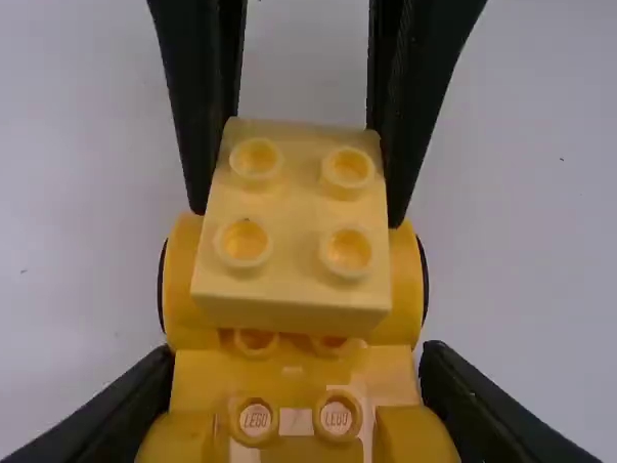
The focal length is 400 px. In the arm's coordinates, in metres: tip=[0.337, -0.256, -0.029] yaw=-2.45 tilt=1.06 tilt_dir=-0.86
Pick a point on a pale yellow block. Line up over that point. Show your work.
Pale yellow block: at (296, 203)
Spot straight below the gripper: (300, 366)
Gap right in the picture ≈ 0.001 m
Gap up in the picture ≈ 0.019 m
Picture right, in the arm's axes = (cos(yaw), sin(yaw)) = (cos(-2.45), sin(-2.45)) = (-0.770, -0.638)
Picture up, in the arm's axes = (-sin(yaw), cos(yaw)) = (0.638, -0.770)
Move = gap right × picture right + gap up × picture up = 0.001 × (-0.770, -0.638) + 0.019 × (0.638, -0.770) = (0.011, -0.015) m
New position = tip + move = (0.337, -0.256) + (0.011, -0.015) = (0.348, -0.271) m
Distance to move = √(0.011² + (-0.015)²) = 0.019 m
Lined up already (within 0.02 m)? 0.019 < 0.02, so yes
